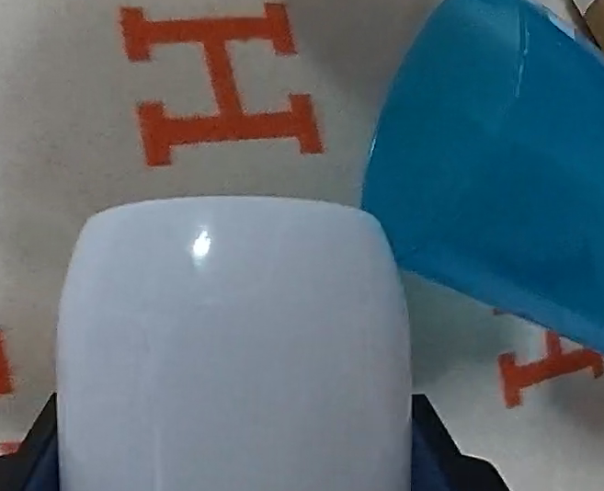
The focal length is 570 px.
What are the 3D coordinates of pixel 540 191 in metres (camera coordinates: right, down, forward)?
(0.044, -0.010, 0.097)

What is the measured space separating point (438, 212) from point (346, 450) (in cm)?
4.5

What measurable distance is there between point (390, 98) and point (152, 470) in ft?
0.366

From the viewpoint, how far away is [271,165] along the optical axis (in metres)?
0.140

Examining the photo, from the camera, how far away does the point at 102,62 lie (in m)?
0.130

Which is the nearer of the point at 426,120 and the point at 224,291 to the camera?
the point at 224,291

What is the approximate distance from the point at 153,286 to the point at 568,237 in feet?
0.257

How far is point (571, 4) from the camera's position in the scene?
0.600ft

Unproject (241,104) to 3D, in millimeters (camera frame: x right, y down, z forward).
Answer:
(-15, -36, 140)

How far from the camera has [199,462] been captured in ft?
0.251

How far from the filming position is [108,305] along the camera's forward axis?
3.27 inches

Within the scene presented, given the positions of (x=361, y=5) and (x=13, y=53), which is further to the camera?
(x=361, y=5)

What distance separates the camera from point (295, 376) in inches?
3.22

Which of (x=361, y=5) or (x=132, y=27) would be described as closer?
(x=132, y=27)

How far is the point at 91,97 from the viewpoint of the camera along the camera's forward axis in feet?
0.419

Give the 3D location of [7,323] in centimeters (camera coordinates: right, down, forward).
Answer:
(-6.7, 1.8, 11.6)

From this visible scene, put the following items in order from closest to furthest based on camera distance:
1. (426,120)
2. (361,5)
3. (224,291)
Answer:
1. (224,291)
2. (426,120)
3. (361,5)

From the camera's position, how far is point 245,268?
0.083m

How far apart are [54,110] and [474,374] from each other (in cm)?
13.1

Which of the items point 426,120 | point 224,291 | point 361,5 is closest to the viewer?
point 224,291

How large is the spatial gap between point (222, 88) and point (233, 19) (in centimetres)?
2.1

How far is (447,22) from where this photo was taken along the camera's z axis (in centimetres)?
12.9

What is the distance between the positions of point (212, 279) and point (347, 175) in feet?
0.240
